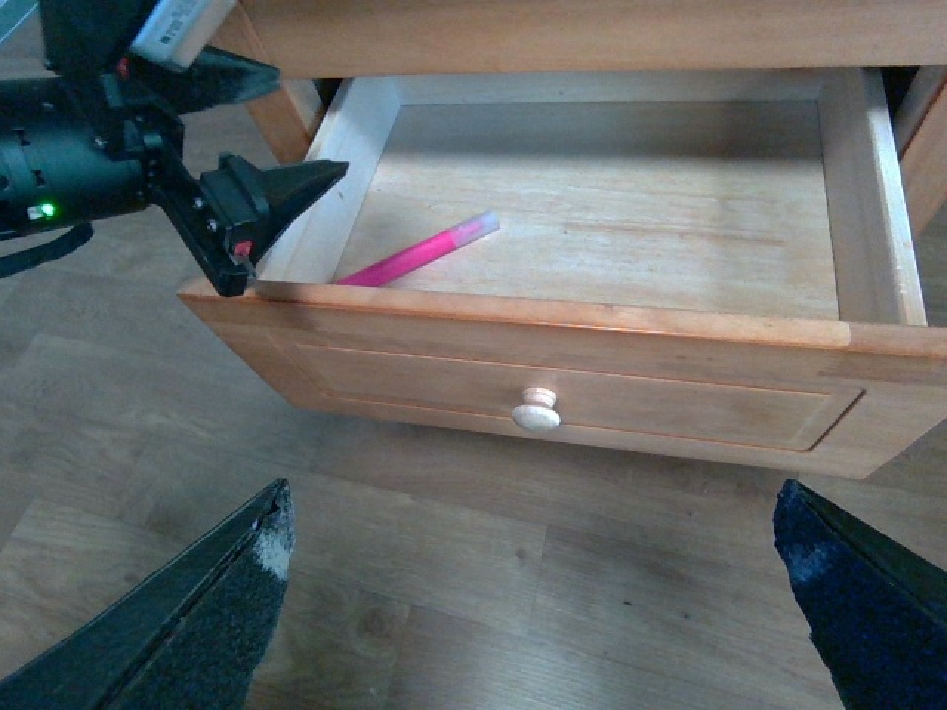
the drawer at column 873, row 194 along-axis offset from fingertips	23.5 cm
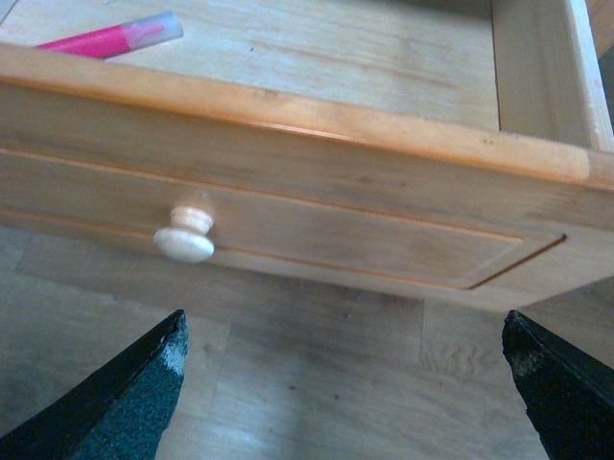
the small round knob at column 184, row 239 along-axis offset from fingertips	5.6 cm
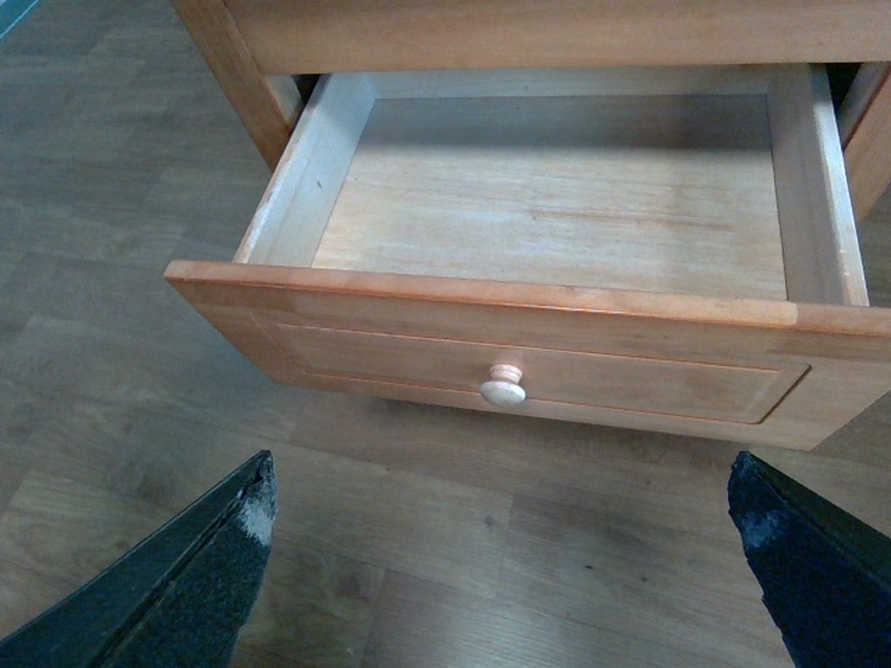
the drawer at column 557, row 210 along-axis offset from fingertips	32.5 cm
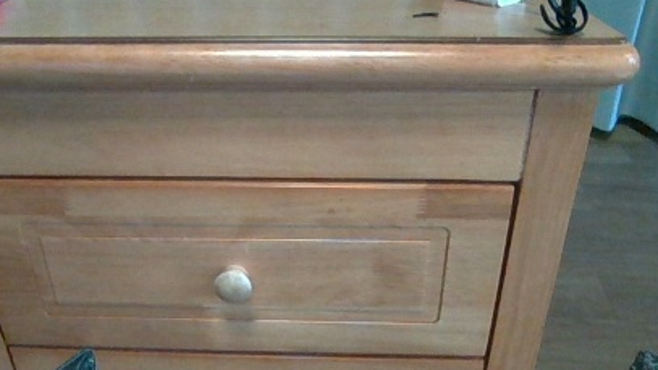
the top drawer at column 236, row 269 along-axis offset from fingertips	29.7 cm
